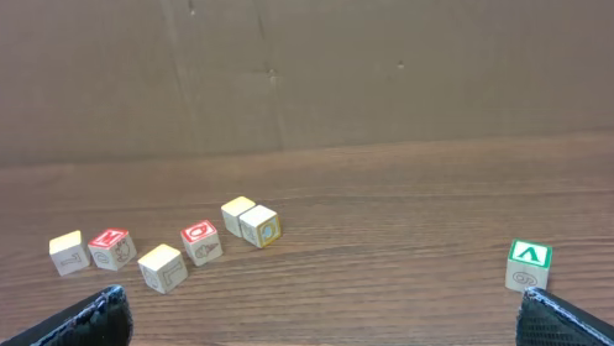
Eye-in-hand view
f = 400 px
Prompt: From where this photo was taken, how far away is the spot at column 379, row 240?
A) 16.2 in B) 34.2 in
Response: A

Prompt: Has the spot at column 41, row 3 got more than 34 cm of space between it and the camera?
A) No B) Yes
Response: B

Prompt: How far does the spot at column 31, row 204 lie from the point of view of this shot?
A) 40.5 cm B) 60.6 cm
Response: B

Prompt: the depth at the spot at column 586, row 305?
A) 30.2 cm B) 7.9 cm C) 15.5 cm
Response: A

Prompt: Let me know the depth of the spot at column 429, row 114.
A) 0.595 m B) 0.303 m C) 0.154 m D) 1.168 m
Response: A

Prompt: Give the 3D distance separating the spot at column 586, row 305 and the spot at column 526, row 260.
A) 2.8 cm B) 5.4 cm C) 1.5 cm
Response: B

